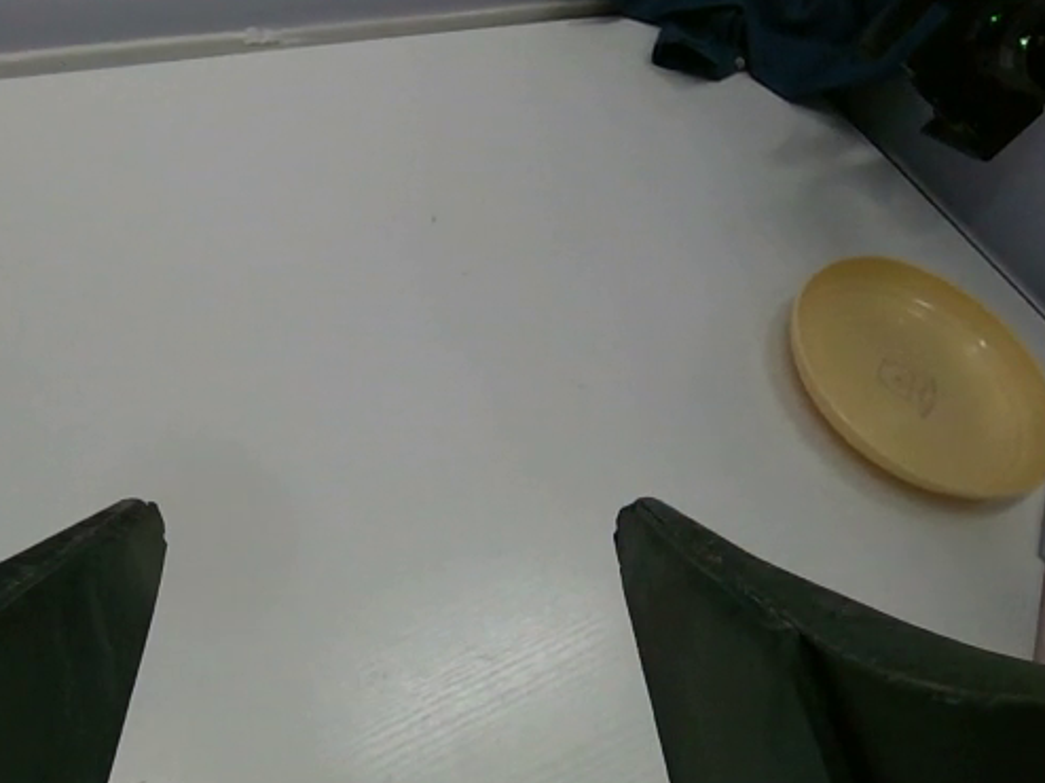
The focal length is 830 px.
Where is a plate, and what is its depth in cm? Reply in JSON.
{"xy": [917, 375], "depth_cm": 57.8}
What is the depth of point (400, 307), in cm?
51.0
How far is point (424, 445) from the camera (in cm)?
45.9
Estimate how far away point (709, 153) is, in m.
0.675
